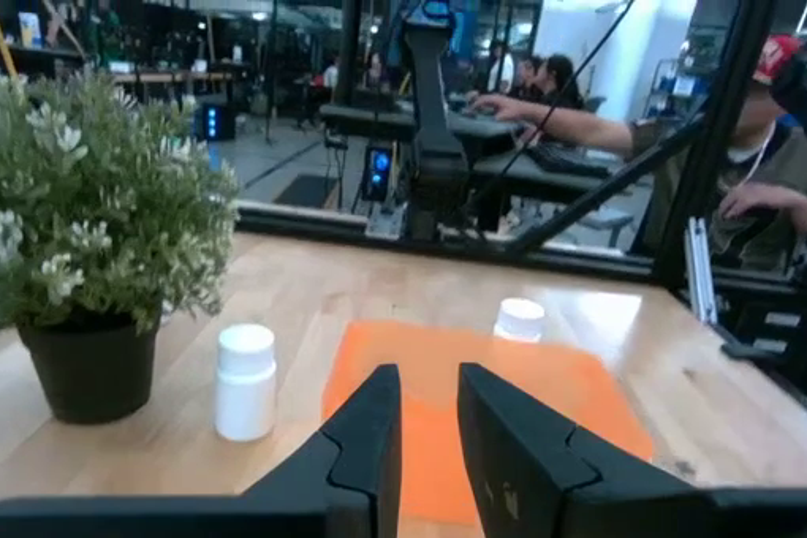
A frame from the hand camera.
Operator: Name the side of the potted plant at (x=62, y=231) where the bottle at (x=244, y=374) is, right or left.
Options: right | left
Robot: right
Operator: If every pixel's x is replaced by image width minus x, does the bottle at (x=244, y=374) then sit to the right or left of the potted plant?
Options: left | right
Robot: left
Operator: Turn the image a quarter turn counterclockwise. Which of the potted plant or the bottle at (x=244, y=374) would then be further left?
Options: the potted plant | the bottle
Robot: the potted plant
